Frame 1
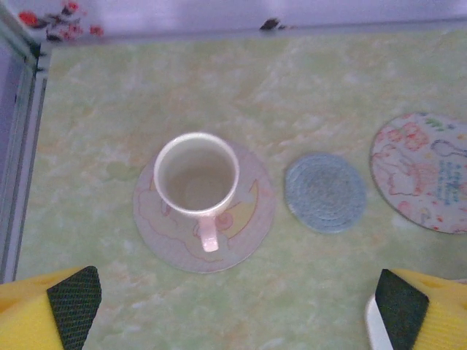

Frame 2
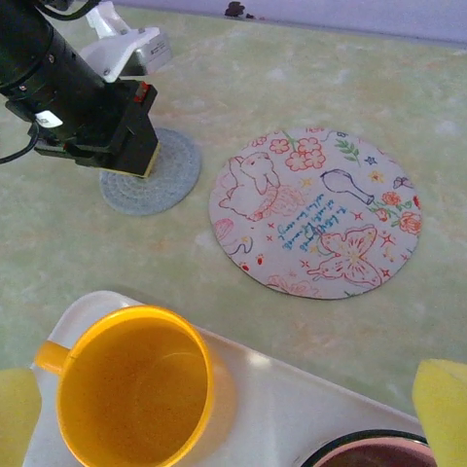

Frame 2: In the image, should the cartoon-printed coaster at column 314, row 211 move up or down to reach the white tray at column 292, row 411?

down

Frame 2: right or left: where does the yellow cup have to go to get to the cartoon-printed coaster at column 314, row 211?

right

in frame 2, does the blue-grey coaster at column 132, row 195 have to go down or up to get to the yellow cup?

down

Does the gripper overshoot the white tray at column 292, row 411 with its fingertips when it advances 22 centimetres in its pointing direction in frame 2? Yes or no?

yes

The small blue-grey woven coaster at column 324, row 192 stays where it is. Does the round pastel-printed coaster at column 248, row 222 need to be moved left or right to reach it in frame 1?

right

